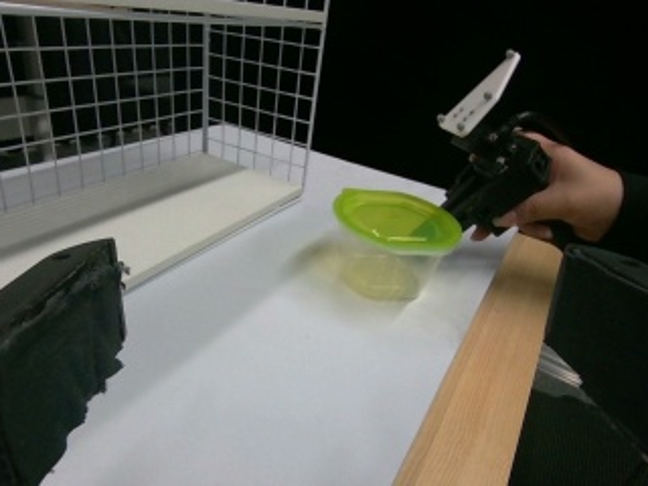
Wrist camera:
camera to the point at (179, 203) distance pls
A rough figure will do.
The depth is 17 in.
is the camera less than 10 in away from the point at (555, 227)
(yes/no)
no
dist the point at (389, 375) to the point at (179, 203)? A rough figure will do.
I'd say 11 in.
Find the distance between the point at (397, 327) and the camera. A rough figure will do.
I'd say 13 in.
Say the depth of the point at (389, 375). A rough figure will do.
It's 11 in away.
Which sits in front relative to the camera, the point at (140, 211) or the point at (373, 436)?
It's the point at (373, 436).
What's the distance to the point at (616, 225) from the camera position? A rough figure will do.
The point at (616, 225) sits about 15 in away.
